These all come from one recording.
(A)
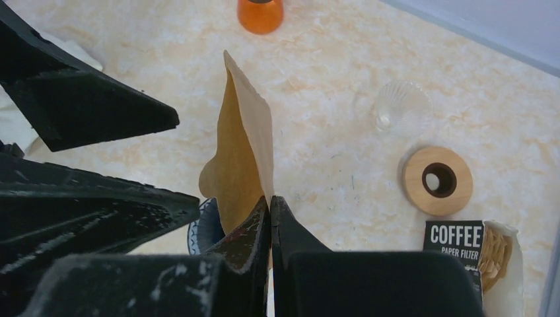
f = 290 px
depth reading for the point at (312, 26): 55.9 cm.
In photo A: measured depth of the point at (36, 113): 15.4 cm.
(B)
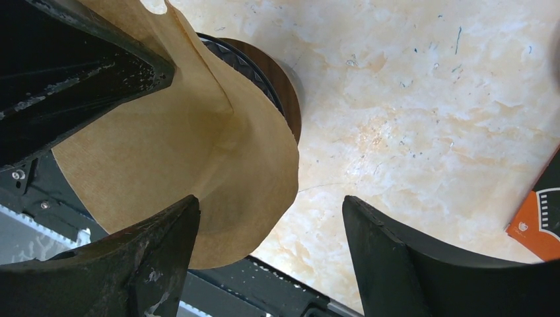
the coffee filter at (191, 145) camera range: 15.3 cm.
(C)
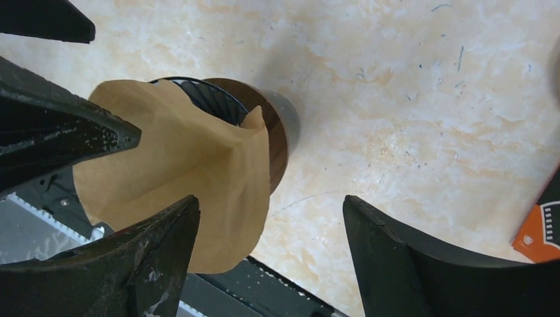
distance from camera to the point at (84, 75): 36.6 cm.
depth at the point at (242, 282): 39.4 cm.
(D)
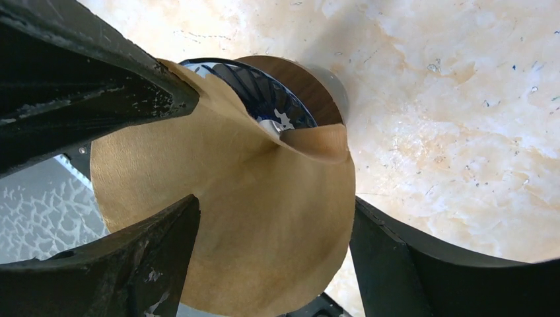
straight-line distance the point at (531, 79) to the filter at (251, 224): 27.3 cm.
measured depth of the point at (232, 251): 12.4 cm.
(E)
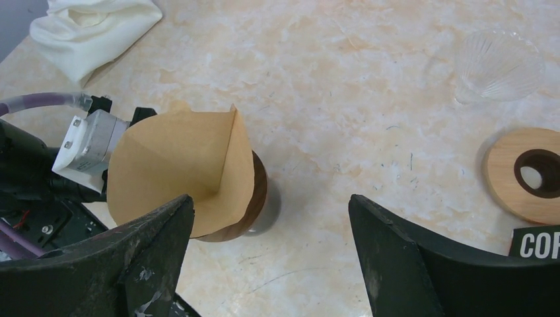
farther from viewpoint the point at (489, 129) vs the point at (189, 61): The point at (189, 61).
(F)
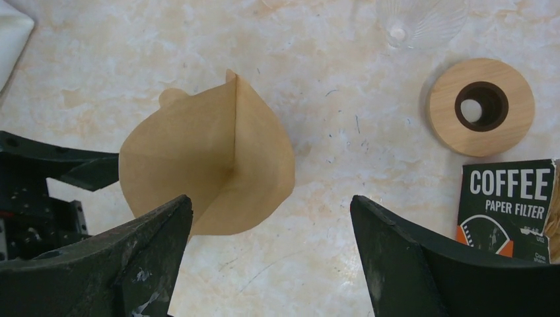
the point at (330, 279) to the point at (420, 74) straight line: 29.5 cm.
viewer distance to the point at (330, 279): 37.6 cm.
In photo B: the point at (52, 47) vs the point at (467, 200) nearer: The point at (52, 47).
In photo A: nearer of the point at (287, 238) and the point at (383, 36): The point at (287, 238).
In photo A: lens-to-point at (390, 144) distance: 52.1 cm.
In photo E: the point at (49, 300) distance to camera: 5.4 cm.
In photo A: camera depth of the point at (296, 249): 7.9 cm.
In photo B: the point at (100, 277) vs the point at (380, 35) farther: The point at (380, 35).
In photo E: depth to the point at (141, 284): 9.1 cm.
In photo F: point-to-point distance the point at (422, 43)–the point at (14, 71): 59.1 cm.
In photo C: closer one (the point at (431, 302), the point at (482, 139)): The point at (431, 302).
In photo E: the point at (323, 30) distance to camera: 47.0 cm.
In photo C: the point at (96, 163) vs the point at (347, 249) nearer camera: The point at (96, 163).
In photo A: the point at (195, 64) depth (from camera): 53.1 cm.
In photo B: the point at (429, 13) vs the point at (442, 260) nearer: The point at (442, 260).
